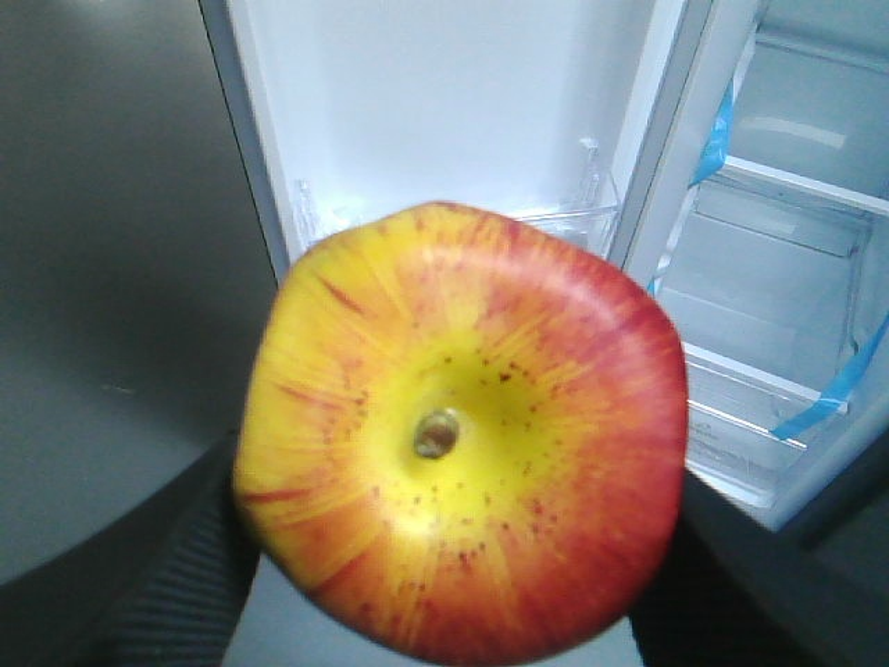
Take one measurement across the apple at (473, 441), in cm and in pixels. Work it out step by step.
Actual size ≈ 5.9 cm
Edge pixels: (255, 371), (677, 507)
Apparent size = sqrt((677 - 255)^2 + (507 - 371)^2) = 443 px
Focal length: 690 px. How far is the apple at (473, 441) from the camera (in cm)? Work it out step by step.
Distance = focal length * actual size / apparent size = 690 * 5.9 / 443 = 9.2 cm
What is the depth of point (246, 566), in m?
0.080
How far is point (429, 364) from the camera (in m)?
0.098
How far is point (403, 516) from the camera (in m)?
0.093
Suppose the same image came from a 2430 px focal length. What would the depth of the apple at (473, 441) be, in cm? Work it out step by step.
Distance = focal length * actual size / apparent size = 2430 * 5.9 / 443 = 32.4 cm
